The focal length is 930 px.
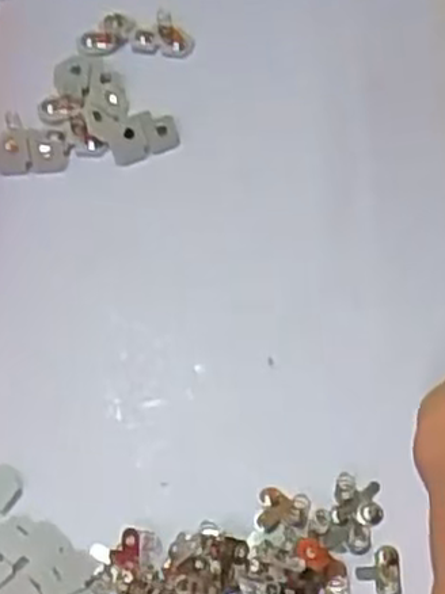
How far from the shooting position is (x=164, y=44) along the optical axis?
1.318 feet

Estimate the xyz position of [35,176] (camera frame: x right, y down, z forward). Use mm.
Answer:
(-72, -45, 368)

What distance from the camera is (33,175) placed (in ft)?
1.205

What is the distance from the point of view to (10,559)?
0.899ft

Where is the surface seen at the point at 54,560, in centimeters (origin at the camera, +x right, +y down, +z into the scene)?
(-5.0, 7.9, 27.3)

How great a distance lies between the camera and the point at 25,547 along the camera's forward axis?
276mm

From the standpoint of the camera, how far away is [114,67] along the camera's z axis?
0.397 m

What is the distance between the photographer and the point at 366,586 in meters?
0.265

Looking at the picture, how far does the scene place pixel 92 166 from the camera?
372 mm

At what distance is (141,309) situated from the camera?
44.2 cm

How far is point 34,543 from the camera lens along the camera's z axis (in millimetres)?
277

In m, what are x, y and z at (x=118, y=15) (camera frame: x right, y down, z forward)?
(-0.044, -0.117, 0.411)
